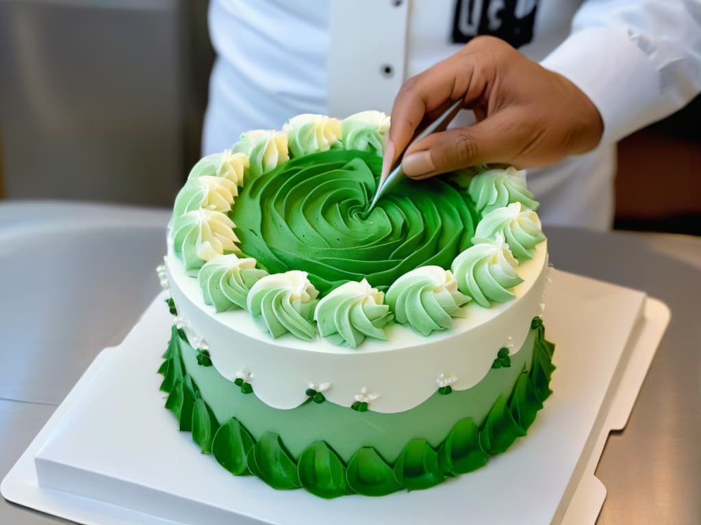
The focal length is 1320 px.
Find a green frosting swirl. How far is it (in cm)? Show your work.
Position in the image: (341, 225)
Opposite edges: (229, 214), (473, 229)
Apparent span = √((473 − 229)² + (229 − 214)²) = 244 px
Actual span ≈ 13.2 cm
Depth = focal length × actual span ÷ apparent span = 1320 × 13.2 ÷ 244 = 71.4 cm
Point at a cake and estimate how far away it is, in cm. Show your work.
Position in the image: (352, 313)
Opposite edges: (168, 254), (549, 374)
Apparent span = √((549 − 168)² + (374 − 254)²) = 399 px
Actual span ≈ 20.6 cm
Depth = focal length × actual span ÷ apparent span = 1320 × 20.6 ÷ 399 = 68.2 cm
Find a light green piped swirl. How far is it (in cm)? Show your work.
Position in the image: (427, 299)
Opposite edges: (387, 296), (467, 301)
Apparent span = √((467 − 387)² + (301 − 296)²) = 80 px
Actual span ≈ 3.9 cm
Depth = focal length × actual span ÷ apparent span = 1320 × 3.9 ÷ 80 = 64.3 cm
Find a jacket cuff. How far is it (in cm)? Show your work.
Position in the image: (610, 78)
Opposite edges: (571, 34), (648, 122)
Apparent span = √((648 − 571)² + (122 − 34)²) = 117 px
Actual span ≈ 7.3 cm
Depth = focal length × actual span ÷ apparent span = 1320 × 7.3 ÷ 117 = 82.4 cm
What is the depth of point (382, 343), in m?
0.641
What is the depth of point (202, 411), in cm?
69.7
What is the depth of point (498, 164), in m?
0.768
